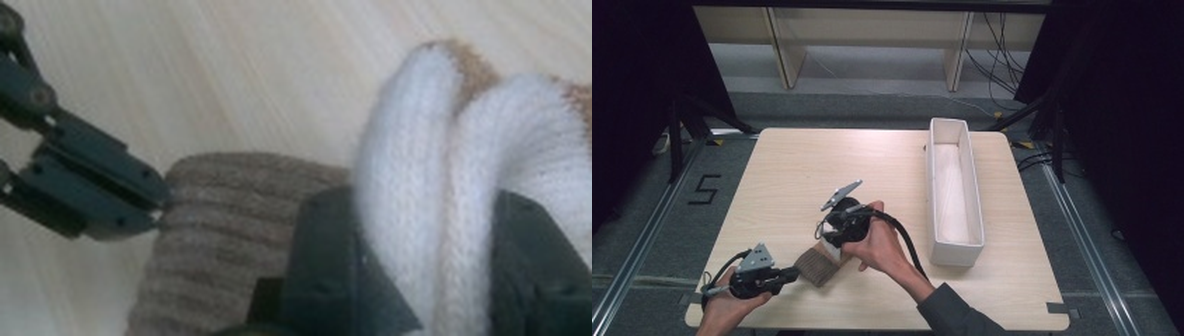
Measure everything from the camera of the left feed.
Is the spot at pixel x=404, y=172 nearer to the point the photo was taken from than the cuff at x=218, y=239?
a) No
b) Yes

b

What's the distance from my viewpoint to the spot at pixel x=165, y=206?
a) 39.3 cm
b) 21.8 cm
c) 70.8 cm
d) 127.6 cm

b

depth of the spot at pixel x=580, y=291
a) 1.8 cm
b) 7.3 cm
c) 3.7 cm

b

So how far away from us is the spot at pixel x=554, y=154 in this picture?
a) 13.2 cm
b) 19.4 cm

a

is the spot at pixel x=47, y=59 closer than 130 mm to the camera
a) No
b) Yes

a

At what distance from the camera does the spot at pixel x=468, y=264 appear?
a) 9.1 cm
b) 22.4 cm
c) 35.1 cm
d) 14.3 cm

a

